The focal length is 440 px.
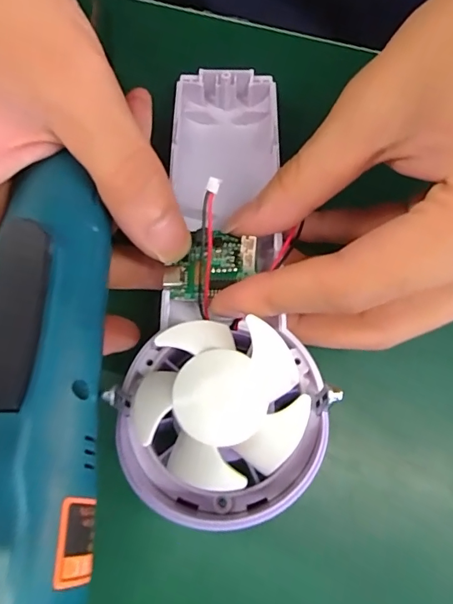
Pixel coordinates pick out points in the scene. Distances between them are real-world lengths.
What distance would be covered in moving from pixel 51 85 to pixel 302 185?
0.078 meters

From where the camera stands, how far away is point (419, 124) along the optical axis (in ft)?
0.381

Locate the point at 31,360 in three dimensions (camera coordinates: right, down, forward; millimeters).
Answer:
(-45, 14, 102)

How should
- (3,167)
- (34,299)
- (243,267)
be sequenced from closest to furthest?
(34,299) < (3,167) < (243,267)

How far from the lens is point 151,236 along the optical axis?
0.143 m

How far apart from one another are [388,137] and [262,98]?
8.8 centimetres

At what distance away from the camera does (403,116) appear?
119mm

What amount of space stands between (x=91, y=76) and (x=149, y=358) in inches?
3.38

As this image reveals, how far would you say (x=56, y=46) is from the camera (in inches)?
4.69

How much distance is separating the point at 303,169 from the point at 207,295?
2.04 inches

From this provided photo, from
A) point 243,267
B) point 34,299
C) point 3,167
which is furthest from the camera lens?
point 243,267

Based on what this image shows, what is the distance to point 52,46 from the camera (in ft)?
0.390

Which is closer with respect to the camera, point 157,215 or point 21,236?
point 21,236

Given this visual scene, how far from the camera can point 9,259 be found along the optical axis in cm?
10.9

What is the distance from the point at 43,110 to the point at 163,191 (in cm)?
4.0

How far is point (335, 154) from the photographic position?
0.133 m

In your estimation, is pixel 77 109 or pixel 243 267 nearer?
pixel 77 109

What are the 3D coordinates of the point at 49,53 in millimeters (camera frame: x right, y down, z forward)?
(-48, -67, 119)

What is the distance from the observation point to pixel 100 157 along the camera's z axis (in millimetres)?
127

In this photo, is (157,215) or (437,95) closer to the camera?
(437,95)

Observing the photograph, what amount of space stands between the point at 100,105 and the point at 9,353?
0.240 feet

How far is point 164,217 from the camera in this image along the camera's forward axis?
142 mm

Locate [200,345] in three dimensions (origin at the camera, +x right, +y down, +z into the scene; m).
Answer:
(-0.008, 0.013, 0.128)
